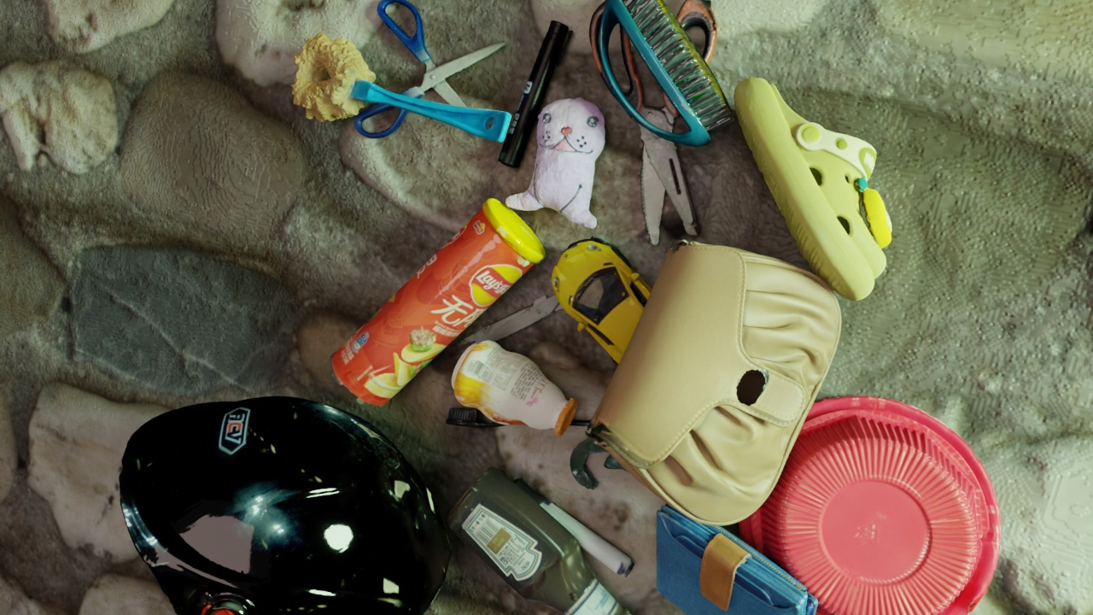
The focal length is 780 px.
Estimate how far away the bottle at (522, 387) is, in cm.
68.7
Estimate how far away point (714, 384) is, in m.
0.535
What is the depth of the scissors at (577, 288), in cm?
70.6
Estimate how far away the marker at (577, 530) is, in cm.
69.7
